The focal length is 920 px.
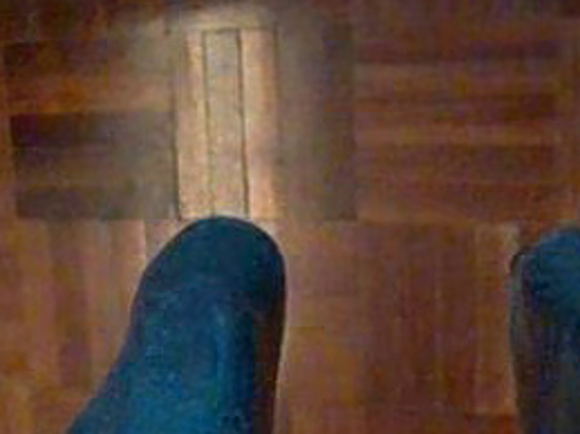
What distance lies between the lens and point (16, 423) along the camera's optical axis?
747mm

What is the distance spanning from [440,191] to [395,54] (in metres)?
0.098

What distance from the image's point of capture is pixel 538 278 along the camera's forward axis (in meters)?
0.096

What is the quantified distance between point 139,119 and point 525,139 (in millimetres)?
275

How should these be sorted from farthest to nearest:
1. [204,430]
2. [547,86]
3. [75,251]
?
1. [75,251]
2. [547,86]
3. [204,430]

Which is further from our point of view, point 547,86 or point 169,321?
point 547,86

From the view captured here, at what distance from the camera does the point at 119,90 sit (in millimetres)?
669

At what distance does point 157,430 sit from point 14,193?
26.58 inches

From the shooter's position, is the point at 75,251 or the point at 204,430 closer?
the point at 204,430

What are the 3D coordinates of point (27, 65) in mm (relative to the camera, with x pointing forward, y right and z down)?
(685, -197, -113)

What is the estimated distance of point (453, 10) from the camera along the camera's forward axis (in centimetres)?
59.7

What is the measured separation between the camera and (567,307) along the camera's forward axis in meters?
0.085

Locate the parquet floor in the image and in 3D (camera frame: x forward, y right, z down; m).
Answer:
(59,130), at (0.687, -0.174, -0.064)

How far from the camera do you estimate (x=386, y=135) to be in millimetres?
623

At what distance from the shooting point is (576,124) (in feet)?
1.941

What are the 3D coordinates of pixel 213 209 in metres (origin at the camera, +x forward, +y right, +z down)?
(0.666, -0.057, -0.006)

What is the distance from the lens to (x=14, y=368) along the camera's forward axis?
2.418 ft

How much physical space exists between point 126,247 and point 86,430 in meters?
0.633
